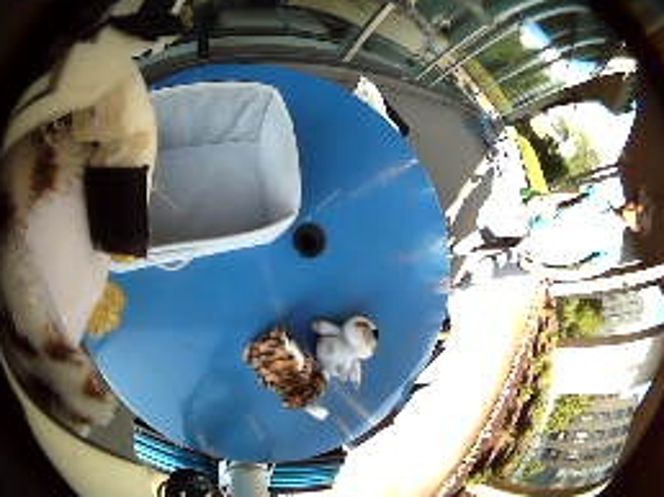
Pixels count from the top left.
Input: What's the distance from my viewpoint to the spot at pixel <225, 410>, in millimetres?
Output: About 272 mm from the camera.
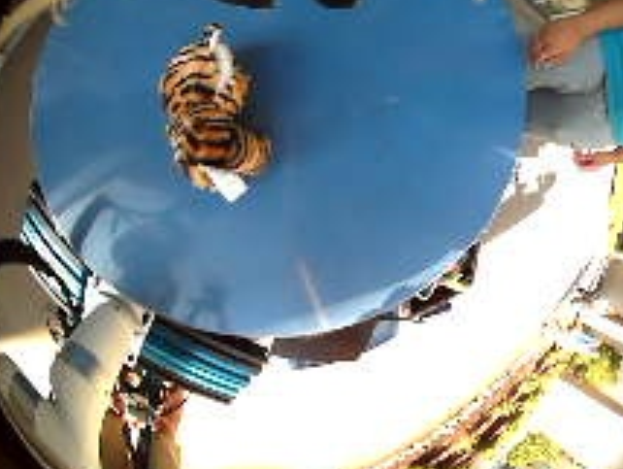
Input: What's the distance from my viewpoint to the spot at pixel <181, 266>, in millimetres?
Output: About 280 mm from the camera.
